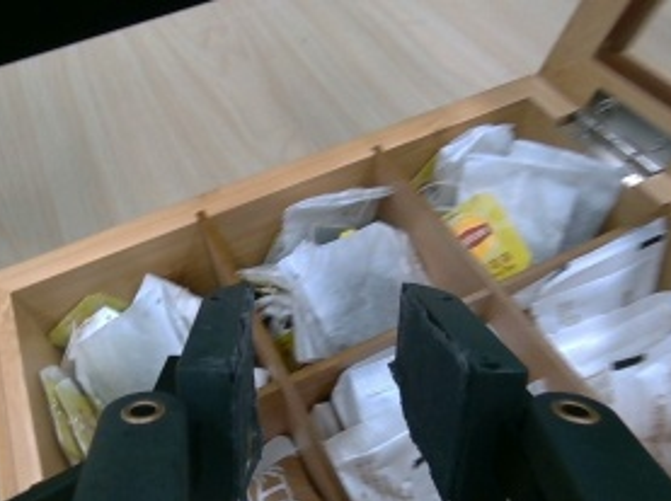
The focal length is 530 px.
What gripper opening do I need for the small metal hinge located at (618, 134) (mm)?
18 mm
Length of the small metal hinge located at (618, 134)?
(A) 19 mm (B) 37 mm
(B)
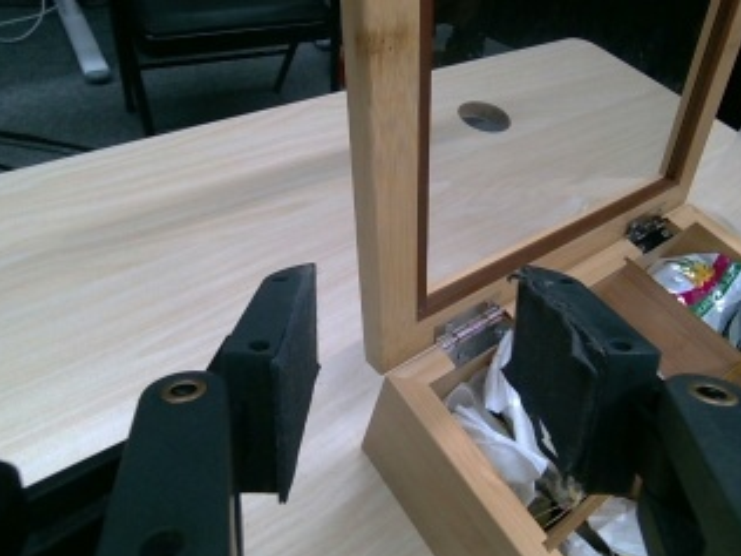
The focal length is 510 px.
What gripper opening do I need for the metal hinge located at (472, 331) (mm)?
17 mm
